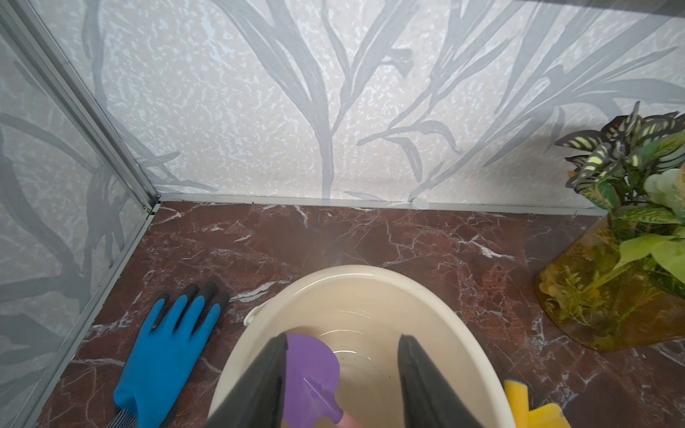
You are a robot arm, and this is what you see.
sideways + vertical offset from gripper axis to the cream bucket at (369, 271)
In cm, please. right 2.8 cm, down 6.6 cm
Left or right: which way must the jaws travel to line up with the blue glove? left
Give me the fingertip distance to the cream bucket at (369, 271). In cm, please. approx. 14.3 cm
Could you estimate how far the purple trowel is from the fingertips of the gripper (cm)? approx. 18.5 cm
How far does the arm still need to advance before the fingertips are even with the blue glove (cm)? approx. 13.8 cm
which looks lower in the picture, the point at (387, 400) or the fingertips the point at (387, 400)
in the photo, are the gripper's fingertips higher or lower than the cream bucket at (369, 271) lower
